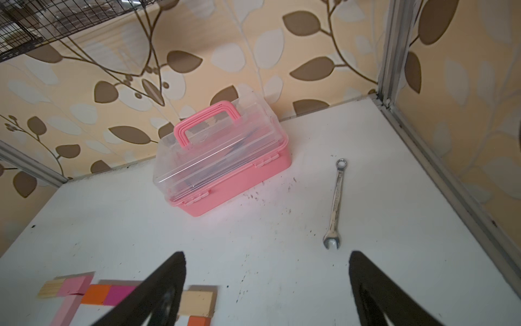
How far past the fingertips, in the pointing direction, is the silver spanner? Roughly is fine. Don't use digits.

Twenty centimetres

Where does the silver spanner sit laterally compared with the fingertips? Roughly is fine. Don't use digits.

Thirteen centimetres to the right

